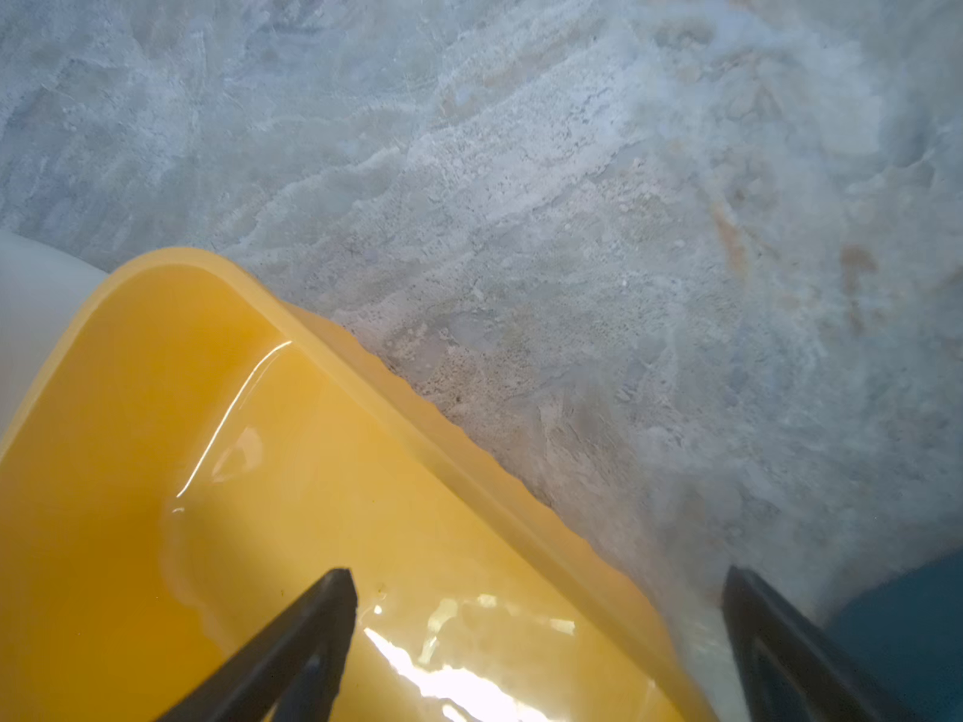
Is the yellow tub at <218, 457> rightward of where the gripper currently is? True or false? False
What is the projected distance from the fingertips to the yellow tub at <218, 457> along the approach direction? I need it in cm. 8.8 centimetres
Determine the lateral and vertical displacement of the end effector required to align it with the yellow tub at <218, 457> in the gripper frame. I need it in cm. 14.6 centimetres to the left and 3.4 centimetres down
